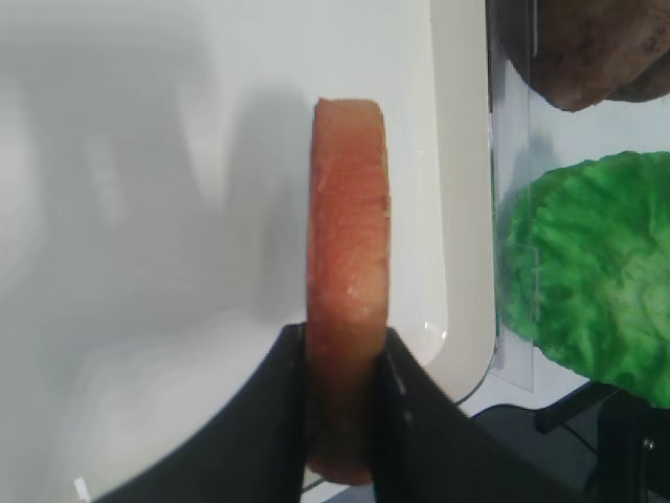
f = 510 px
Input: Tell me the distance from the viewpoint to pixel (581, 188). Answer in inches. A rough figure will do.
Output: 9 inches.
Input: Tell me the distance from the viewpoint to pixel (276, 235). Answer in inches. A rough figure will do.
Output: 8 inches.
Input: Measure how far pixel (20, 424) and pixel (222, 459) are from each other. Answer in inches. A rough figure will do.
Output: 5 inches.
Input: What's the distance to pixel (222, 459) from the camera position? Answer in inches. A rough figure will do.
Output: 3 inches.
Input: Camera-wise, pixel (577, 178) or pixel (20, 424), which is closer?
Output: Pixel (20, 424).
Input: Pixel (229, 366) is how far from pixel (581, 188)? Answer in inches. A rough figure will do.
Output: 7 inches.
